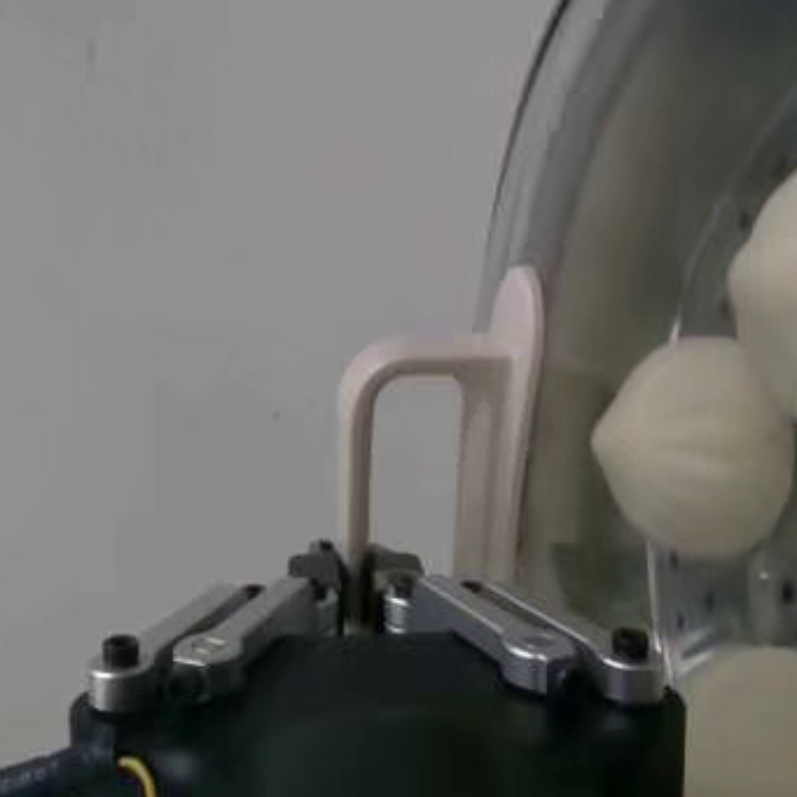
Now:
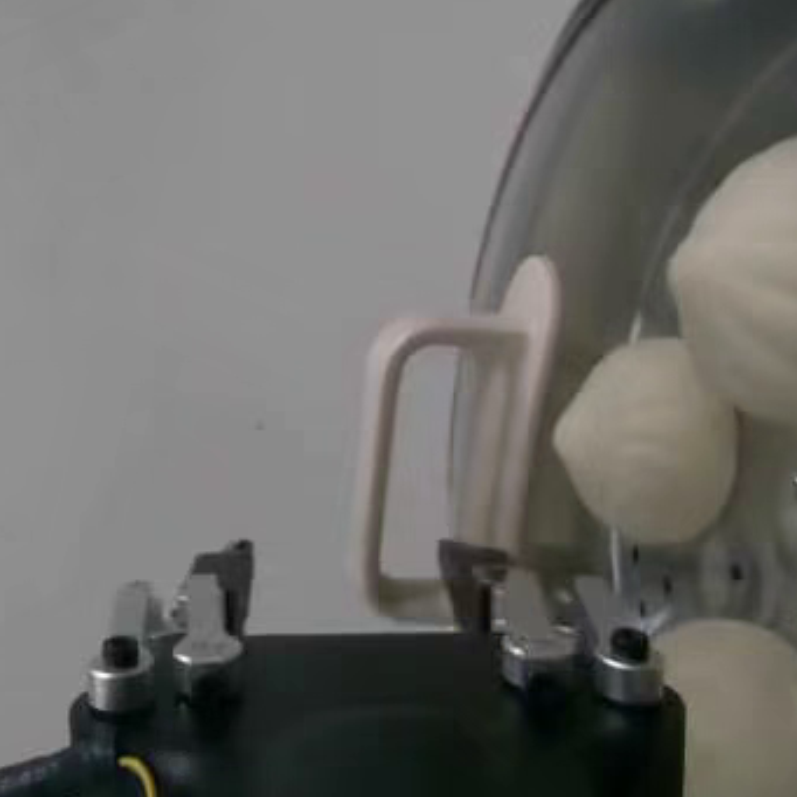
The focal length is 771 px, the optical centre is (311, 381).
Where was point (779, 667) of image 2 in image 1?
out of view
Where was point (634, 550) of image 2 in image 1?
[672, 560]
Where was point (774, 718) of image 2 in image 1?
out of view
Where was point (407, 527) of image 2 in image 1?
[425, 516]
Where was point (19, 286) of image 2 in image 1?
[26, 265]
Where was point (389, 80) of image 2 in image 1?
[413, 49]
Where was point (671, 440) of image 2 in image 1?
[721, 450]
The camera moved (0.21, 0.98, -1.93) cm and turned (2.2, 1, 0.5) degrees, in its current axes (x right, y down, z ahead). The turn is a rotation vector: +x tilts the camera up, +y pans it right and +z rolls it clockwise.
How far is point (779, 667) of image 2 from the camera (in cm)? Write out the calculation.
Same point in image 1: out of view, so can't triangulate
Depth ≈ 21.2 cm
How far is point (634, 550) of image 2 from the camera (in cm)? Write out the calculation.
Same point in image 1: (672, 560)
Lens distortion: small
Without the rotation = (672, 560) rotated by (-2.2, -1, -0.5) degrees = (661, 587)
Shift in y = 587 − 550 = 37 px
Pixels from centre = 587 − 381 = 206 px
Depth = (focal length × move down − pixels from centre × move ahead) / shift = (771 × 0.98 − 206 × (-1.93)) / 37 = (755.58 − (-397.58)) / 37 = 1153.16 / 37 = 31.2 cm
